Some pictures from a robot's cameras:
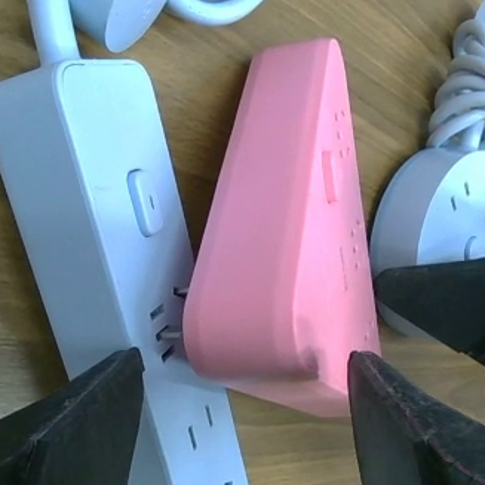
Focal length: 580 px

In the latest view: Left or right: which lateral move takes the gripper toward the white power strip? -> left
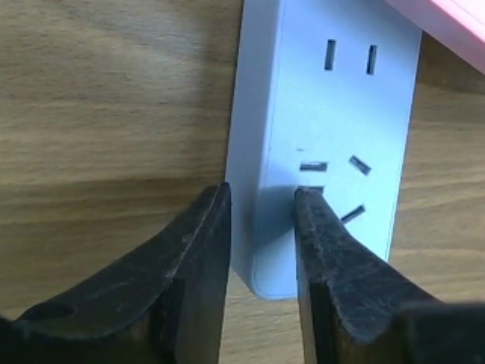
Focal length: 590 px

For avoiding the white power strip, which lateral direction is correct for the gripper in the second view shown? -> left
